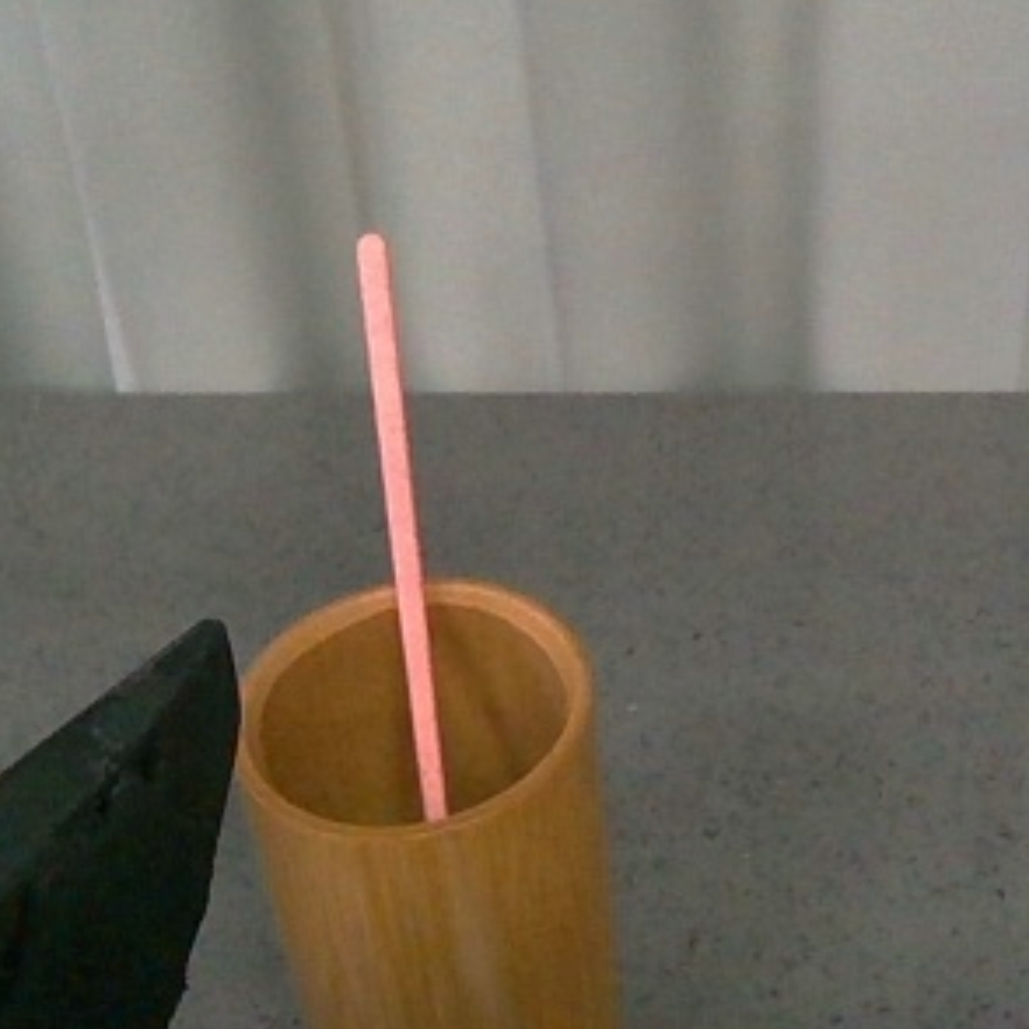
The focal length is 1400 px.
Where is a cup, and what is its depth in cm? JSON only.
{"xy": [442, 943], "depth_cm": 28.5}
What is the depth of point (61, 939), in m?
0.078
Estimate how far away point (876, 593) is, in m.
0.530
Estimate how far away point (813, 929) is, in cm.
40.0
